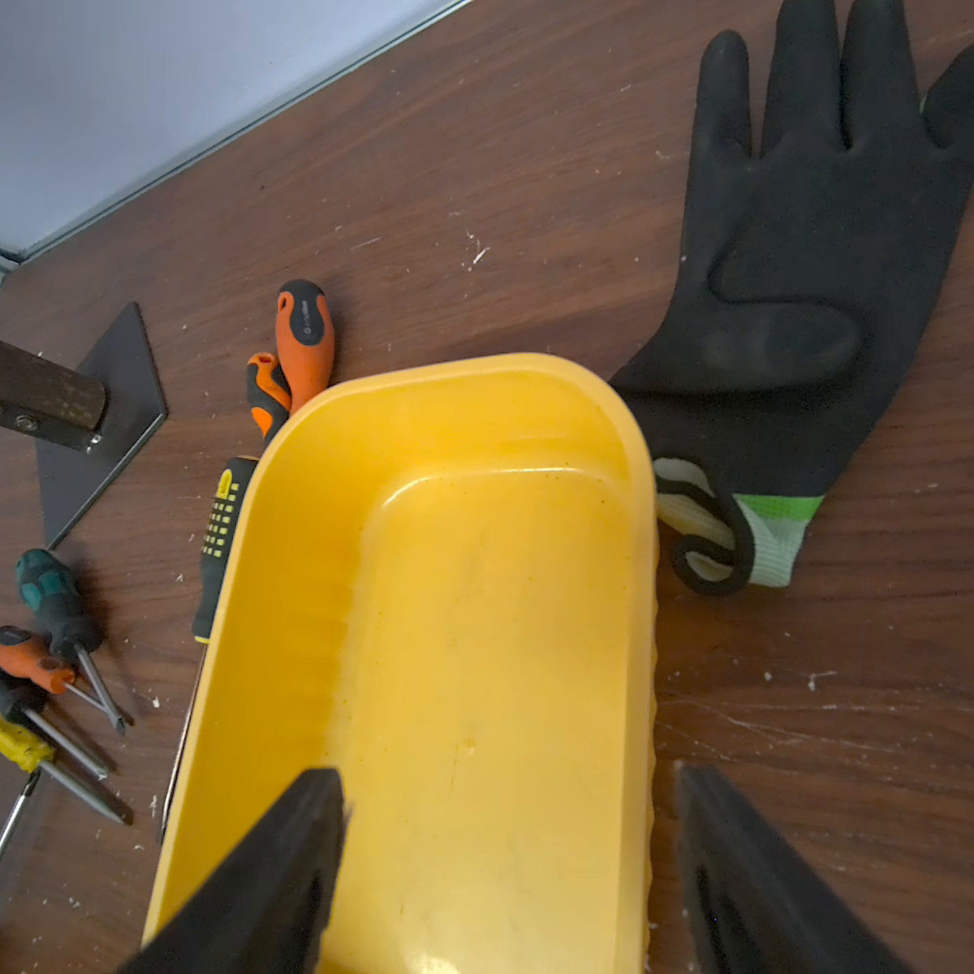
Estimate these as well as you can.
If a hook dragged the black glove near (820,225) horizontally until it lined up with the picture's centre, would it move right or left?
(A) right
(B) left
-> B
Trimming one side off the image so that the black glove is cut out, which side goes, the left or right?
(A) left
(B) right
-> B
